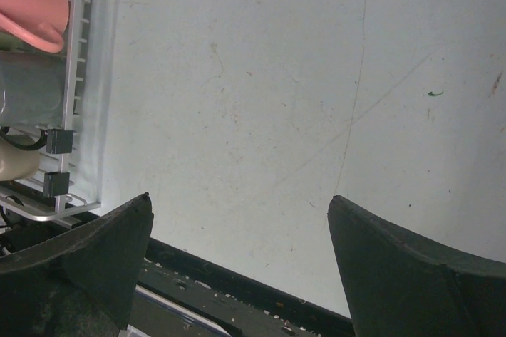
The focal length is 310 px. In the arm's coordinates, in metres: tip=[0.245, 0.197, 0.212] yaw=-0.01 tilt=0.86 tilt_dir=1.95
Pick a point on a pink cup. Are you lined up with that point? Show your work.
Pink cup: pixel (27, 16)
Spot straight below the gripper: (316, 162)
Error right in the image ≈ -0.310 m
Error up in the image ≈ 0.165 m
Image right, in the arm's axes = (cos(yaw), sin(yaw)) = (cos(-0.01), sin(-0.01)) = (1.000, -0.010)
Image up, in the arm's axes = (-sin(yaw), cos(yaw)) = (0.010, 1.000)
Move = error right * image right + error up * image up = -0.310 * (1.000, -0.010) + 0.165 * (0.010, 1.000) = (-0.308, 0.168) m
Target = tip + move = (0.245, 0.197) + (-0.308, 0.168) = (-0.063, 0.365) m
Length of the move = sqrt((-0.308)^2 + 0.168^2) = 0.351 m
Lined up (within 0.02 m)? 0.351 >= 0.02, so no
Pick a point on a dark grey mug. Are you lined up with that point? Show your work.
Dark grey mug: pixel (10, 80)
Spot straight below the gripper: (316, 162)
Error right in the image ≈ -0.306 m
Error up in the image ≈ 0.088 m
Image right, in the arm's axes = (cos(yaw), sin(yaw)) = (cos(-0.01), sin(-0.01)) = (1.000, -0.010)
Image up, in the arm's axes = (-sin(yaw), cos(yaw)) = (0.010, 1.000)
Move = error right * image right + error up * image up = -0.306 * (1.000, -0.010) + 0.088 * (0.010, 1.000) = (-0.305, 0.091) m
Target = tip + move = (0.245, 0.197) + (-0.305, 0.091) = (-0.060, 0.288) m
Length of the move = sqrt((-0.305)^2 + 0.091^2) = 0.318 m
Lined up (within 0.02 m)? 0.318 >= 0.02, so no
